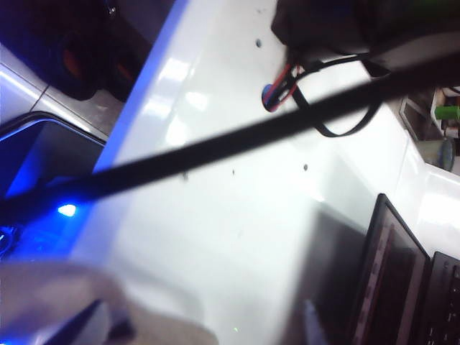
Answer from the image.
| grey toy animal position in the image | No grey toy animal in this image. |
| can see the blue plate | No. |
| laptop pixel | 402,287 |
